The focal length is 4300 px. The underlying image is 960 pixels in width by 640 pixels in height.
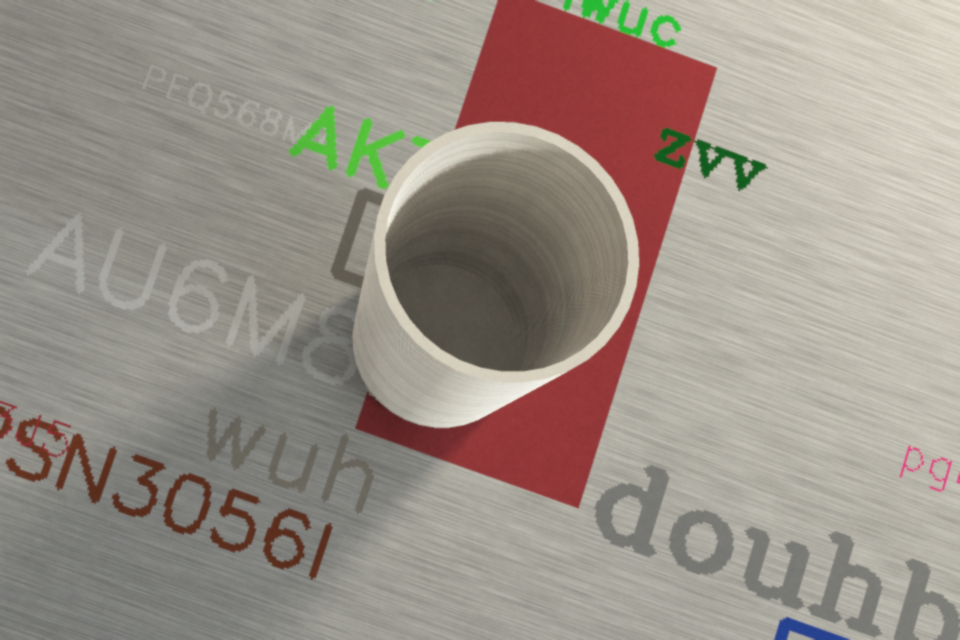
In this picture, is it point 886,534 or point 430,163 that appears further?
point 886,534

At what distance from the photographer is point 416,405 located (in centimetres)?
123.0

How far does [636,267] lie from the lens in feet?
3.85

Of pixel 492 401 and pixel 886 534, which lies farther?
pixel 886 534

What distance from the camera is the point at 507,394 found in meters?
1.19

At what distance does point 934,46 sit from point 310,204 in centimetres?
20.2

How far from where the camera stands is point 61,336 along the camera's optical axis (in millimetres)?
1245

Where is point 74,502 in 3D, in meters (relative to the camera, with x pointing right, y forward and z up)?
(-0.116, 1.234, -0.052)

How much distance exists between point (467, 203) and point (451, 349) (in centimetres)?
5.8

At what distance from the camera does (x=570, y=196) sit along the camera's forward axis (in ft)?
3.92

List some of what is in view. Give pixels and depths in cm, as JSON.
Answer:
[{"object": "cup", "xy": [491, 272], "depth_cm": 126.2}]

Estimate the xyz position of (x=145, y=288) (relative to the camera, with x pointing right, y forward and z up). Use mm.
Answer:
(-97, 1253, 9)

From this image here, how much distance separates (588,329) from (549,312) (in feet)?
0.16

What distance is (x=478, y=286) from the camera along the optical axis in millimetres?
1268

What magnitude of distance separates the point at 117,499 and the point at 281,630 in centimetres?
6.0

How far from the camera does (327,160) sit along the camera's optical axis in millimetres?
1273

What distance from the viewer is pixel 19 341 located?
4.076 feet
